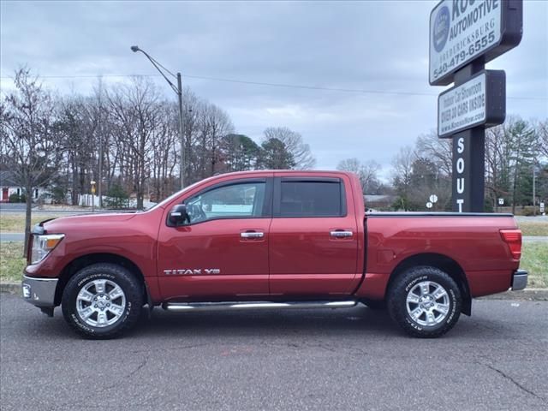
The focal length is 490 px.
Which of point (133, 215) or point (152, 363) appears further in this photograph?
point (133, 215)

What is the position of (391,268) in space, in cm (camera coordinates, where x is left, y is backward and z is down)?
(-133, -548, 71)

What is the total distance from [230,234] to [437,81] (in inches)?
272

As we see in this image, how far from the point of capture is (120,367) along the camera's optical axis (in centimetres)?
445

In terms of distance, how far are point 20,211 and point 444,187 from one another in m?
46.7

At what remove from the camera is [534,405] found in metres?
3.65

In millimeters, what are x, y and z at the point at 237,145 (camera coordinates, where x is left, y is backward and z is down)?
(4604, -61625, -7529)

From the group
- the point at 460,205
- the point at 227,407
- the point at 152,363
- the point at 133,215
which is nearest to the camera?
the point at 227,407

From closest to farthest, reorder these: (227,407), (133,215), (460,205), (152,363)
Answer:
(227,407) < (152,363) < (133,215) < (460,205)

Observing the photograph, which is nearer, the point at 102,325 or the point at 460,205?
the point at 102,325

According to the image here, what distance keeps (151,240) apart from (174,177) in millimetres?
59738

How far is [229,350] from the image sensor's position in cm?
499

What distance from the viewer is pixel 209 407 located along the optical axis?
142 inches

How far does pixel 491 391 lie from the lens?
12.8 ft

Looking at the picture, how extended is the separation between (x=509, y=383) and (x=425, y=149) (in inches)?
2901

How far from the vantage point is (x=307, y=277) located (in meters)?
5.41

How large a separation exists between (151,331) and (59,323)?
130 centimetres

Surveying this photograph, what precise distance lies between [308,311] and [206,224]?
2366mm

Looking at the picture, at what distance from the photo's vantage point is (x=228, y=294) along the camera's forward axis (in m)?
5.39

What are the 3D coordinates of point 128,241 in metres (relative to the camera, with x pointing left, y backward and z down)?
(1.58, -5.30, 0.39)

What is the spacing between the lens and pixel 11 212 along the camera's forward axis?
39.2m

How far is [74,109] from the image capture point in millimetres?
38875

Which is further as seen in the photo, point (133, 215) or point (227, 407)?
point (133, 215)
